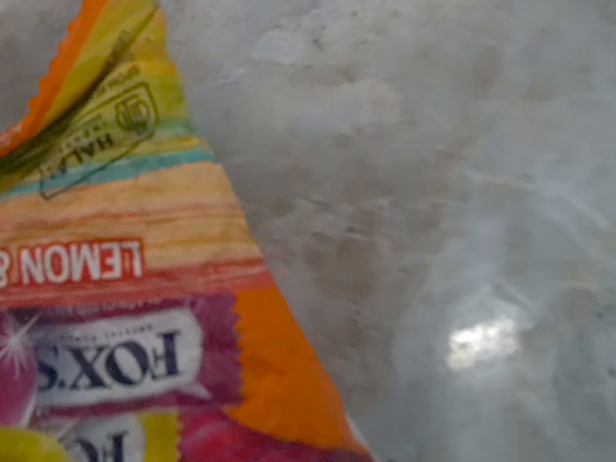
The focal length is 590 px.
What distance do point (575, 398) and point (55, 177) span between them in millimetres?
96

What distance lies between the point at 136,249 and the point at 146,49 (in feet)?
0.092

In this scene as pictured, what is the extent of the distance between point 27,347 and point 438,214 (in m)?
0.074

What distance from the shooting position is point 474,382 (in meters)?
0.125

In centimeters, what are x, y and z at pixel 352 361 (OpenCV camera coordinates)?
(0.6, 2.2, 12.2)

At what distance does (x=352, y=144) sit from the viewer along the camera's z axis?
0.113 metres

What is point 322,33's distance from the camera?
10.8 centimetres

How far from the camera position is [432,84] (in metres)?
0.112

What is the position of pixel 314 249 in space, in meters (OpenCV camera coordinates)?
(0.000, 0.003, 0.117)

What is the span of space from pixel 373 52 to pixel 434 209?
0.028 m

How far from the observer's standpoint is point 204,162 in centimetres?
8.7

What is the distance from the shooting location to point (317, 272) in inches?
4.64

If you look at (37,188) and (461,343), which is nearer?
(37,188)

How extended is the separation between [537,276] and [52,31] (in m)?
0.095

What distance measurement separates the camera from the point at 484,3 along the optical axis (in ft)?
0.360

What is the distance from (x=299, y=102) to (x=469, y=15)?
0.030 m

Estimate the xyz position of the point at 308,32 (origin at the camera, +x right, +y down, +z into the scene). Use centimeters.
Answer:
(0.0, -3.3, 10.8)

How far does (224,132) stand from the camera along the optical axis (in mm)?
110

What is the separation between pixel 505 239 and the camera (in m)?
0.119
